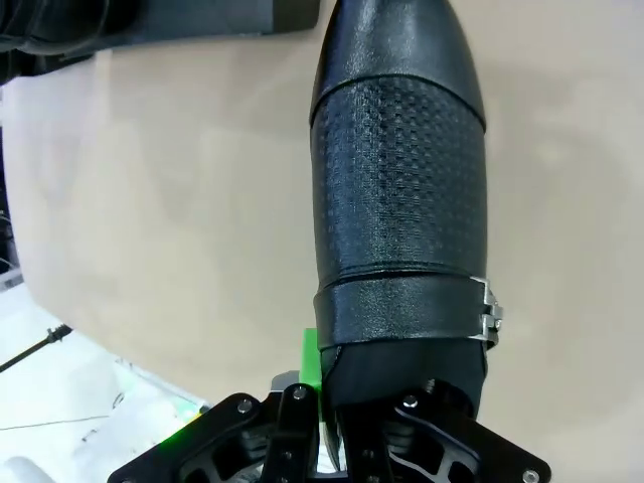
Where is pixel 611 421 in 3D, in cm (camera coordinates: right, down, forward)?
(26.0, 15.4, 22.4)

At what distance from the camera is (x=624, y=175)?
0.574ft

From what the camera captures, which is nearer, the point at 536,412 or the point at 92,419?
the point at 536,412

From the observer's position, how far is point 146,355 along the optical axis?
402mm

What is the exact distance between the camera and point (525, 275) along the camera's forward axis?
0.222 metres

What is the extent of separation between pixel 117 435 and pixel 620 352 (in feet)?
2.382

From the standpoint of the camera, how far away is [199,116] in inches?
10.58

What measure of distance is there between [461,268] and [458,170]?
0.115 feet

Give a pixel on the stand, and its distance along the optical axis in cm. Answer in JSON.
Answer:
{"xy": [191, 20], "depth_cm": 17.7}

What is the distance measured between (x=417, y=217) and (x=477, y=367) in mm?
58

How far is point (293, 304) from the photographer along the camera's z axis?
29.5cm

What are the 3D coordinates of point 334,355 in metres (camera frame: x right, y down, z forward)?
(0.004, 0.036, 0.119)

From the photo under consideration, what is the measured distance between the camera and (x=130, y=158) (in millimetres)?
310

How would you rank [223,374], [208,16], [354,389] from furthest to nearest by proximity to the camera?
[223,374]
[208,16]
[354,389]

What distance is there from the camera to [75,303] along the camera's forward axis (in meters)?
0.435

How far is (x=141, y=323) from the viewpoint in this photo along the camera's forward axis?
383 millimetres

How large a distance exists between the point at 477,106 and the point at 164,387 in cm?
71.4
